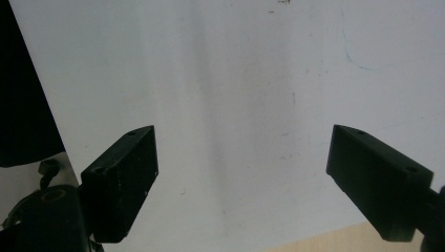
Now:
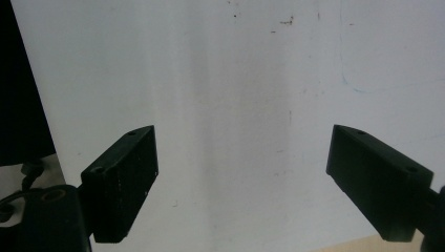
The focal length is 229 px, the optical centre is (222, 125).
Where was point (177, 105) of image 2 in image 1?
[178, 93]
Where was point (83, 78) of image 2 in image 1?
[84, 71]
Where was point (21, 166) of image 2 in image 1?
[38, 166]
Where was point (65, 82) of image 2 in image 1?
[67, 76]
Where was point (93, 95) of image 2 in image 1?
[95, 87]
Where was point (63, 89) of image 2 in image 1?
[65, 84]
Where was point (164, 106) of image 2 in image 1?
[165, 95]
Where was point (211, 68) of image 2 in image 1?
[210, 54]
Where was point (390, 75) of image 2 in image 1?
[397, 49]
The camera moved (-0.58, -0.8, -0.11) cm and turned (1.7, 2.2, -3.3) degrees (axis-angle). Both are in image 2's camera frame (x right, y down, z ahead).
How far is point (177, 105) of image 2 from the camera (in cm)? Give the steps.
Same point in image 1: (178, 93)
Lens distortion: small
With the camera's turn undone = (178, 93) rotated by (-1.7, -2.2, 3.3) degrees = (171, 97)
Parallax in y = 97 - 105 = -8 px, too small to triangulate
Depth by eye ≈ 22.6 cm
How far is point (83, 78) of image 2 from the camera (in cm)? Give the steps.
Same point in image 1: (84, 71)
Lens distortion: small
With the camera's turn undone = (84, 71) rotated by (-1.7, -2.2, 3.3) degrees = (76, 69)
Parallax in y = 69 - 78 = -9 px, too small to triangulate
Depth by eye ≈ 20.6 cm
